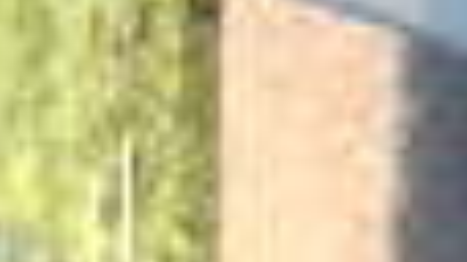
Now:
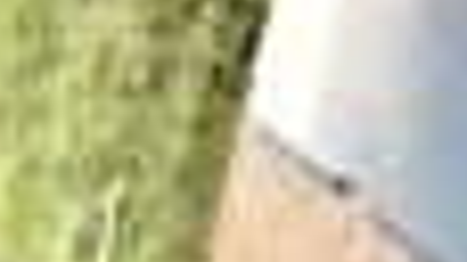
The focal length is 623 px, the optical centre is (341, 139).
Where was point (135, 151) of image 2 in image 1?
[137, 100]
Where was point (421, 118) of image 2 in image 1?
out of view
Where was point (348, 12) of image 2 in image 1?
out of view
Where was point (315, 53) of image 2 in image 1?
out of view
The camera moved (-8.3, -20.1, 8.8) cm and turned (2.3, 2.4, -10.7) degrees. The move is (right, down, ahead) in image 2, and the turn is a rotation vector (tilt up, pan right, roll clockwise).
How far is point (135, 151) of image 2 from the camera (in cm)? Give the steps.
In image 1: (137, 100)
Lens distortion: too large to triangulate
Estimated depth ≈ 180.4 cm
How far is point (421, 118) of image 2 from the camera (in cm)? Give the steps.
In image 1: out of view, so can't triangulate
Estimated depth ≈ 46.0 cm
